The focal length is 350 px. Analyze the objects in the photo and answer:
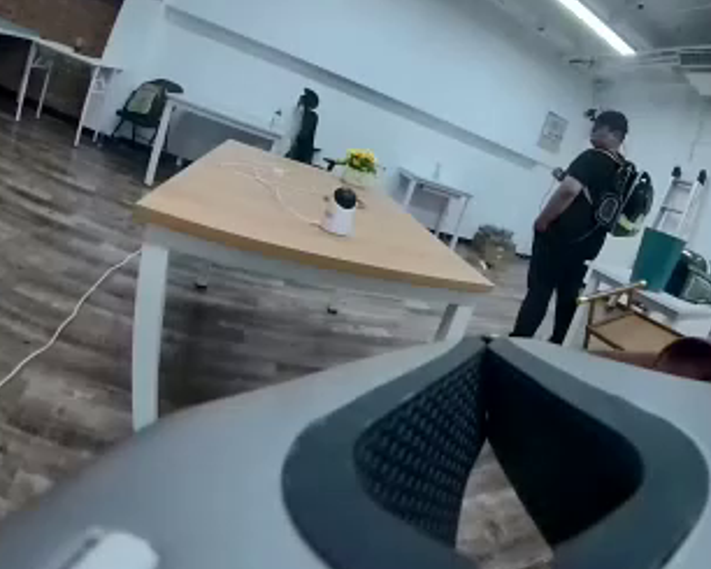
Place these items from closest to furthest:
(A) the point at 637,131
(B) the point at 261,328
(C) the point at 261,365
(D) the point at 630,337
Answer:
(D) the point at 630,337 → (C) the point at 261,365 → (B) the point at 261,328 → (A) the point at 637,131

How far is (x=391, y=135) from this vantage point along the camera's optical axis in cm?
379.6

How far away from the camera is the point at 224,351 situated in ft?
5.11

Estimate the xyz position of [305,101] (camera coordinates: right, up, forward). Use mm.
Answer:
(-546, 1635, 3054)

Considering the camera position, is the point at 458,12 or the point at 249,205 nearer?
the point at 249,205

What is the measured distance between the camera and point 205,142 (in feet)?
11.73

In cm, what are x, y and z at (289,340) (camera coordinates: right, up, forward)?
(-30.7, -26.0, 177.0)

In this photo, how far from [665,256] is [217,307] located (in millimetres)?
2118

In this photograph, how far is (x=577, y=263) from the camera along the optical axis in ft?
6.00

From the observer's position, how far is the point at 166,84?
10.412 feet

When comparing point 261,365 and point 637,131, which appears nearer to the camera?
point 261,365

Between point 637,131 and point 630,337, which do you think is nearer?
point 630,337

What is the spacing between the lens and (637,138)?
3.26 meters

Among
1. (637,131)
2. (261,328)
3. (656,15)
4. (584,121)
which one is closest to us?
(261,328)

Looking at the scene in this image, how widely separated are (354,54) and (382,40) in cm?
35.1

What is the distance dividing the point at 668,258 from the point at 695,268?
0.784ft

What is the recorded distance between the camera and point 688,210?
258.1cm

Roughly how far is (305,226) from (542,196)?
4718 mm

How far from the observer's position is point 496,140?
12.988 ft

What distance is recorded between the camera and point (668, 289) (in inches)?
51.69

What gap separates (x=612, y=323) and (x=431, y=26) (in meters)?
3.69

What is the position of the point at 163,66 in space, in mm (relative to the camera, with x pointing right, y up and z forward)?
(-2108, 1989, 3163)

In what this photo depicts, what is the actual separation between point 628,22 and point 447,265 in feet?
12.78
